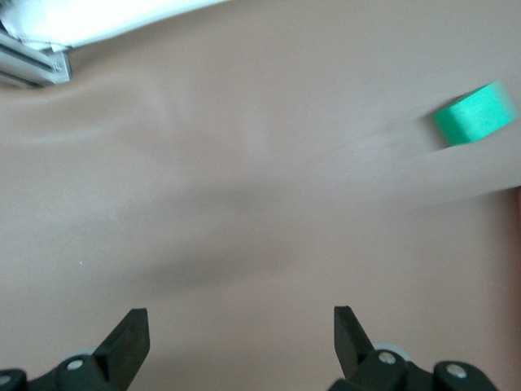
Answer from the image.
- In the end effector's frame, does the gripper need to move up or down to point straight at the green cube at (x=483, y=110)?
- up
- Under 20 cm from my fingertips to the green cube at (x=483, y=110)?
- no
